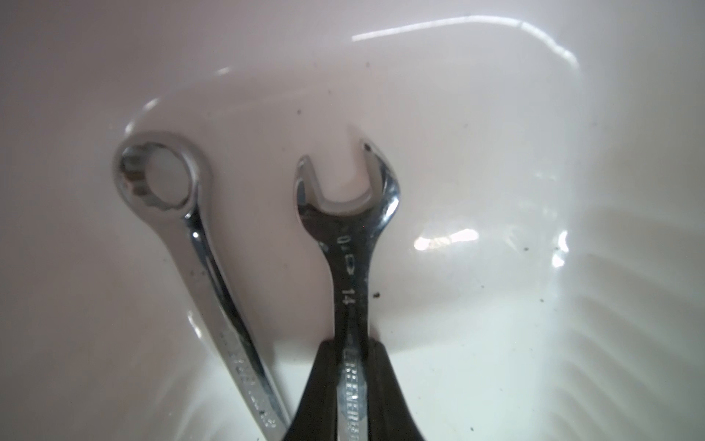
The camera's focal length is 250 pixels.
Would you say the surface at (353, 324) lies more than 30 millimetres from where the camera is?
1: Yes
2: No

1

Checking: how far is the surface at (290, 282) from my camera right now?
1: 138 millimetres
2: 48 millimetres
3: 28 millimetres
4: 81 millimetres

4

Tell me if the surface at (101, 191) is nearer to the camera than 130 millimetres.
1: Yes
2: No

1

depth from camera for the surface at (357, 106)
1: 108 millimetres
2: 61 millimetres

2

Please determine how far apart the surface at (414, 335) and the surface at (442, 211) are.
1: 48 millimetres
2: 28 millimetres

1

